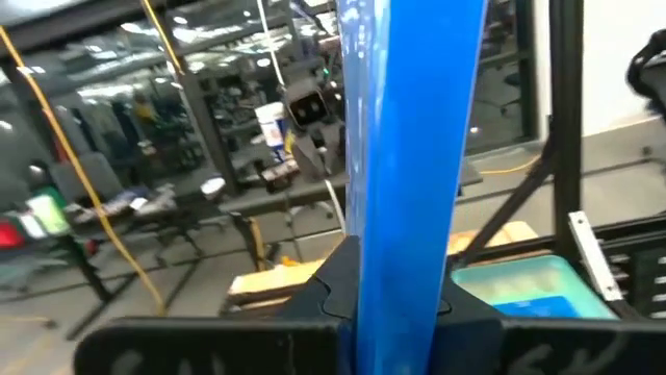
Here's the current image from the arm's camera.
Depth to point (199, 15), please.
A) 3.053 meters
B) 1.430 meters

A

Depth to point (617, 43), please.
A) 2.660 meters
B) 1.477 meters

A

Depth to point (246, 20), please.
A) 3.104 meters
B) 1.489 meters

A

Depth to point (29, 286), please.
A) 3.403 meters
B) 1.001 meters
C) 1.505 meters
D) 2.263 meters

A

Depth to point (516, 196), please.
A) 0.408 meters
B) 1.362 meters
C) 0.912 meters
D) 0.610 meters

D

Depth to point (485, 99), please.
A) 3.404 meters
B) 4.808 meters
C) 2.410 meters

A

